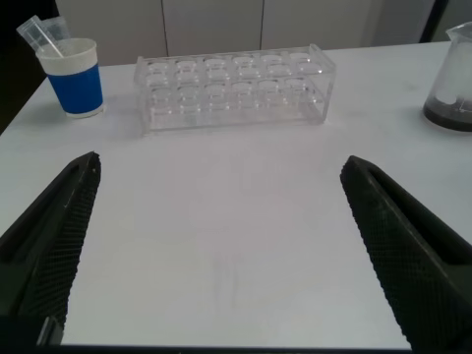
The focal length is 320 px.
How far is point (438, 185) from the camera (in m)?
0.312
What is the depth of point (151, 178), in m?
0.348
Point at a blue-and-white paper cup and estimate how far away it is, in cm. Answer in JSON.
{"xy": [71, 70], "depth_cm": 40.5}
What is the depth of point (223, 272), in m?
0.254
